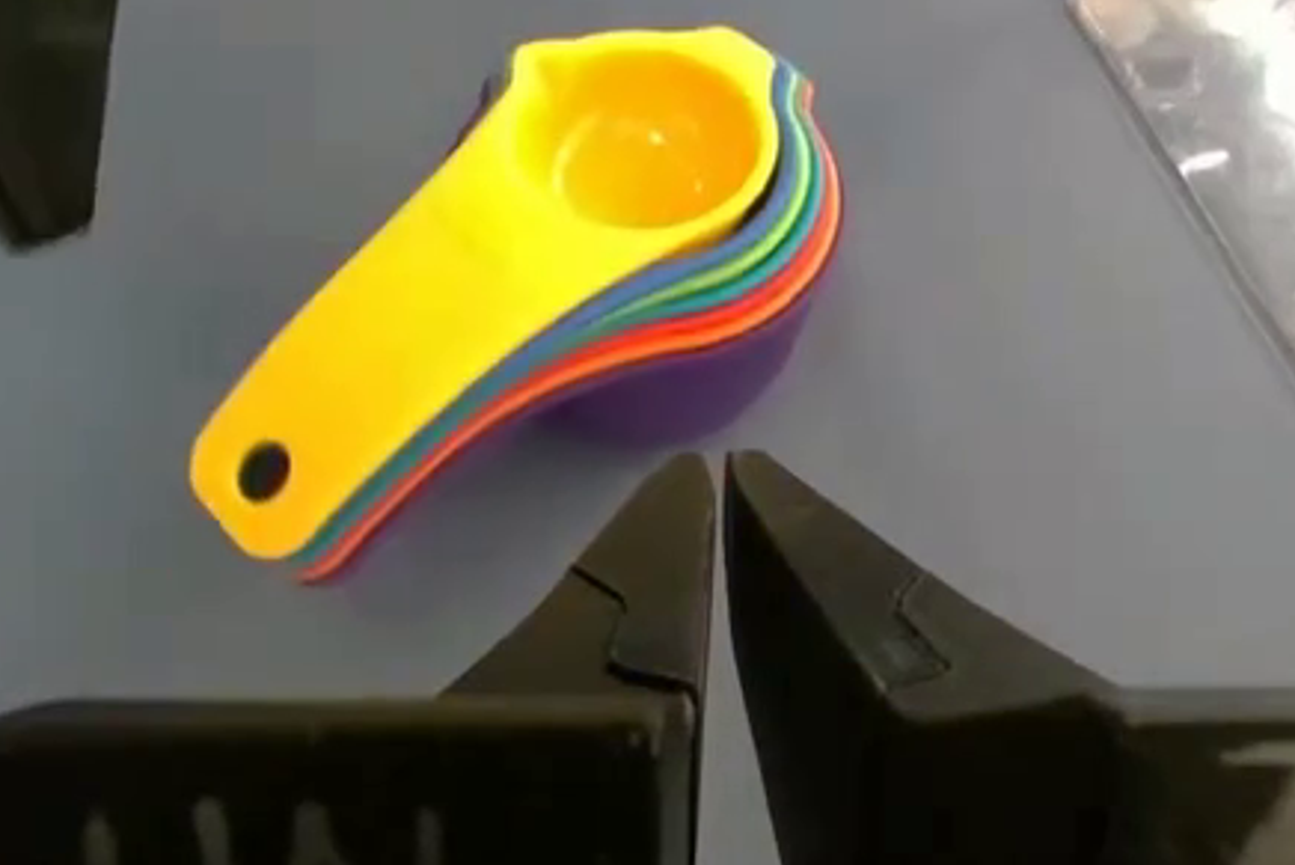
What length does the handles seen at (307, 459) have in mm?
Roughly 68 millimetres at its longest.

